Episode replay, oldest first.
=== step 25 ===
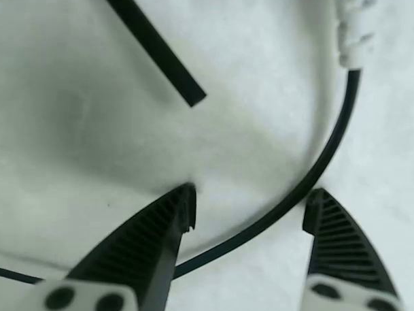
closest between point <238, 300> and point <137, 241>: point <137, 241>
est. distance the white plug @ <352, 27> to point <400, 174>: 2.2 inches
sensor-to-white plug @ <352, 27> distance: 2.9 inches
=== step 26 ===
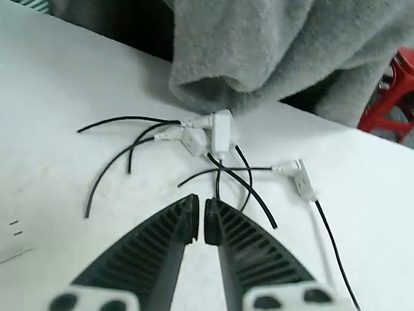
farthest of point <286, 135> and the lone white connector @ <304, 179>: point <286, 135>
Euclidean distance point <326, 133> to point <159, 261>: 17.4 inches
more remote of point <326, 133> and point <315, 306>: point <326, 133>
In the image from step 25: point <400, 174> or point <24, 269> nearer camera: point <400, 174>
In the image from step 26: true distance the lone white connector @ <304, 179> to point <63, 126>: 11.9 inches
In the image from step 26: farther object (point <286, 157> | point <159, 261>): point <286, 157>
